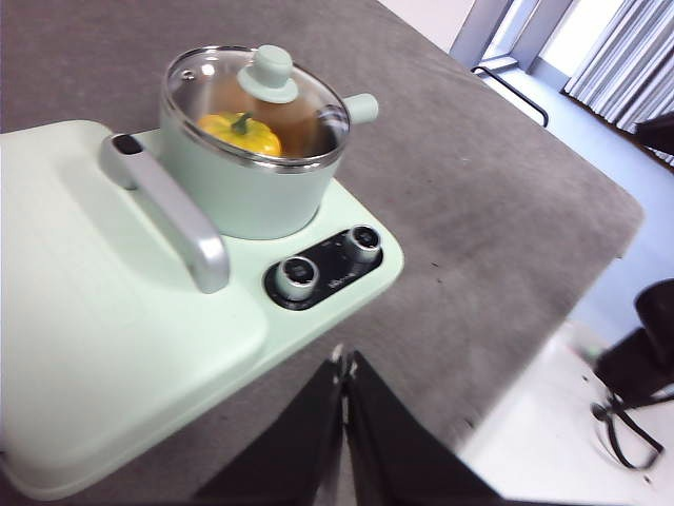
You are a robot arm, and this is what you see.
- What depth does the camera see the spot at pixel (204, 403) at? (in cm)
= 32.0
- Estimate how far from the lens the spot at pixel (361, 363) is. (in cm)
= 11.3
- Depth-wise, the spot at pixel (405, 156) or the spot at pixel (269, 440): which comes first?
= spot at pixel (269, 440)
